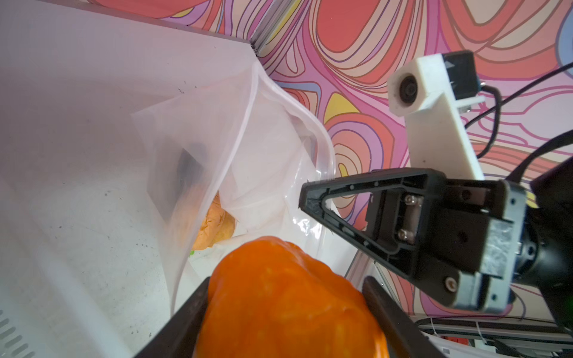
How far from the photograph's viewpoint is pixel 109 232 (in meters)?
0.263

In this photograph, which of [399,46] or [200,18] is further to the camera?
[200,18]

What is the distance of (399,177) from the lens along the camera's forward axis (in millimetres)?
127

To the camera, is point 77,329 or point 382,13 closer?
point 77,329

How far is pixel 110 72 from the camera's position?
0.336 meters

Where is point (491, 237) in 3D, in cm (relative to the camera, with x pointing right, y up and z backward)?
(10.2, -2.9, -10.1)

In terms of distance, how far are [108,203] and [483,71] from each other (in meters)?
0.697

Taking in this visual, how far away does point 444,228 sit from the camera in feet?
0.394

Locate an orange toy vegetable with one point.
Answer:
[288,303]

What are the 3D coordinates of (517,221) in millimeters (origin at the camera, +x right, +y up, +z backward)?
(117, -22, -101)

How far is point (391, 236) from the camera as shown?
13.2 centimetres

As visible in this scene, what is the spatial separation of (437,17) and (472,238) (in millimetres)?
515

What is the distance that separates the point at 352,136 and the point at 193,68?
0.450m

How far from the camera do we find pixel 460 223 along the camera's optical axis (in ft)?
0.371

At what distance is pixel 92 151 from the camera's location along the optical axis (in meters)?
0.282

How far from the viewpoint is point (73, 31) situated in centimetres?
32.1

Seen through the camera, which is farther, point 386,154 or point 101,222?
point 386,154

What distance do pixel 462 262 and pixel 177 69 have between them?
1.725 ft
